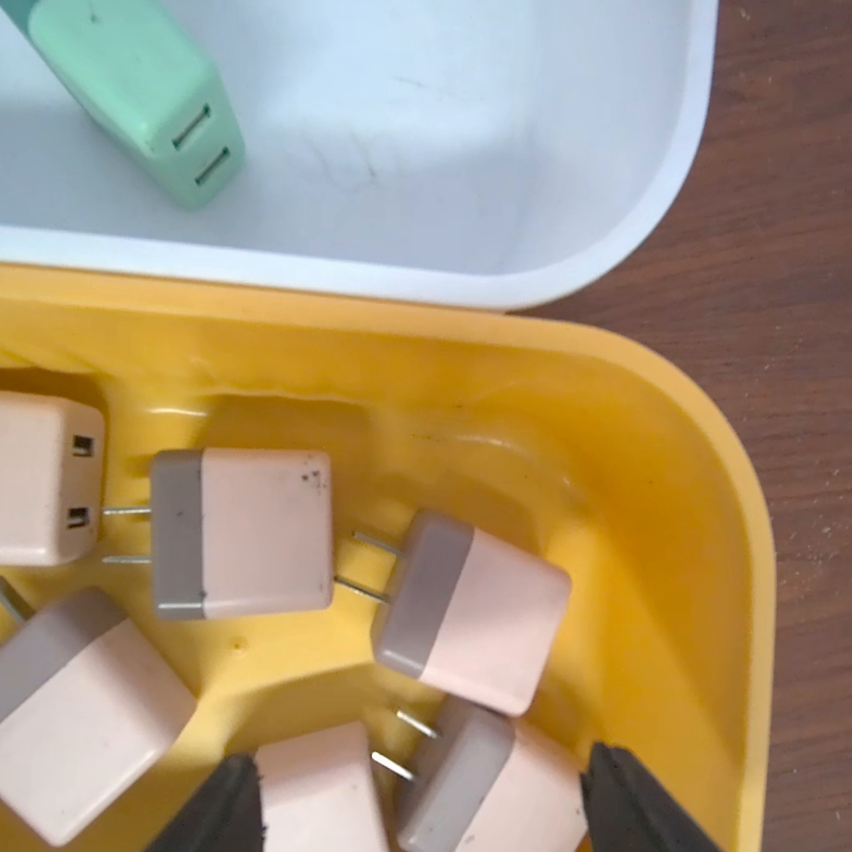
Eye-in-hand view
what sideways move puts the gripper in line with the white bin located at [448, 165] in cm? 1.1 centimeters to the right
relative position of the single mint green plug located at [134, 91] wrt fingertips in gripper coords
Give it in cm. 6.6 centimeters to the left, 10.8 centimeters up and 8.8 centimeters forward
How far in front of the end effector tip, along its axis, is the white bin located at [448, 165] in cm? 13.5 centimeters
Up or down in the image to point at the white bin located at [448, 165]? Up
